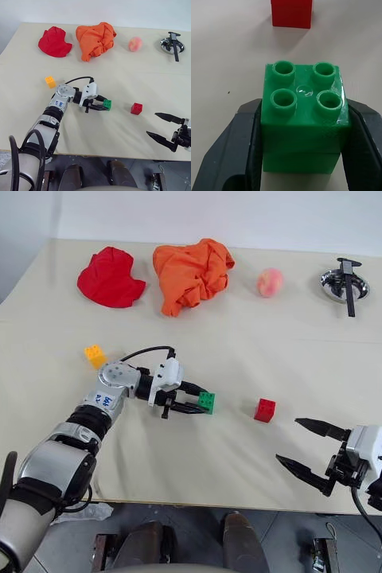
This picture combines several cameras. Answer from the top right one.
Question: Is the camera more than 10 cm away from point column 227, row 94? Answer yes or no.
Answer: Yes

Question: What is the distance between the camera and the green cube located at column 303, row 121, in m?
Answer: Around 0.08 m.

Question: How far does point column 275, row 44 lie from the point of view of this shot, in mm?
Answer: About 177 mm.

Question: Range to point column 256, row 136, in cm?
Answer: Somewhere near 7 cm.

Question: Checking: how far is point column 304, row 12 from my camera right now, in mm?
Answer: The depth is 179 mm.

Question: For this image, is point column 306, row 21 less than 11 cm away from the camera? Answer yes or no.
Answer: No

